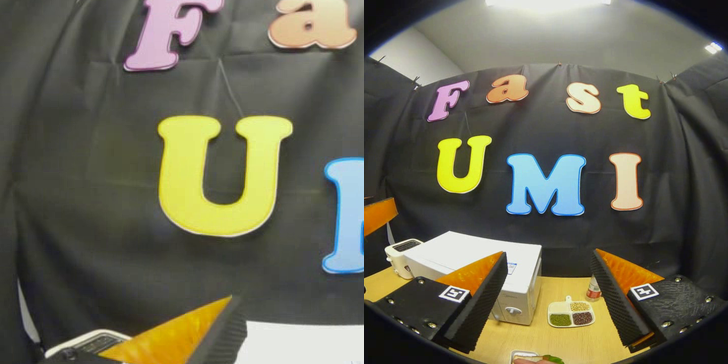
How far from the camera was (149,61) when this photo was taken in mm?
881

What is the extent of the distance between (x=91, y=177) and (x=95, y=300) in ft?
1.251

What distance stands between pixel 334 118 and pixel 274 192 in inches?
10.00

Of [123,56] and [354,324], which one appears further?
[123,56]

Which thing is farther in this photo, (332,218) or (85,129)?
(85,129)

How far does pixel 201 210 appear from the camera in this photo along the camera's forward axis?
0.736 meters

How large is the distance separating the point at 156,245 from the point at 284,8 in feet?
2.684

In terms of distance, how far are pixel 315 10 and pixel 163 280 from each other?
3.048 ft

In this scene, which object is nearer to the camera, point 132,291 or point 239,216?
point 239,216

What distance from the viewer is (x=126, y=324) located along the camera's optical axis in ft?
2.582

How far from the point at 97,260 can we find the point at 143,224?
192mm

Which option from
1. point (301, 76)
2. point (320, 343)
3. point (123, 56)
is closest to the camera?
point (320, 343)

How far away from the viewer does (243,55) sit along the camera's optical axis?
2.573 feet

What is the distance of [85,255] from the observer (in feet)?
2.735

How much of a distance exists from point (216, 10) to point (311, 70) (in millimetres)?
382

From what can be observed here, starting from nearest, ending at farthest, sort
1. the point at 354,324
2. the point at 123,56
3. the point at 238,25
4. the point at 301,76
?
1. the point at 354,324
2. the point at 301,76
3. the point at 238,25
4. the point at 123,56

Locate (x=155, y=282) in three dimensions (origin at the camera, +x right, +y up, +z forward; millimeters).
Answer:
(-83, -278, 762)

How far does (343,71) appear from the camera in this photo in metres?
0.675

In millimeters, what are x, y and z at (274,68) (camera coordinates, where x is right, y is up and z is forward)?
(226, 337, 745)

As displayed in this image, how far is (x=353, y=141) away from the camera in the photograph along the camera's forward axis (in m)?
0.651

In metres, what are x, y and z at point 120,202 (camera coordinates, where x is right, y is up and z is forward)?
(-0.164, -0.060, 0.817)

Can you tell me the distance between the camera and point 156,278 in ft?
2.500

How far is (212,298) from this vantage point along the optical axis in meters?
0.717
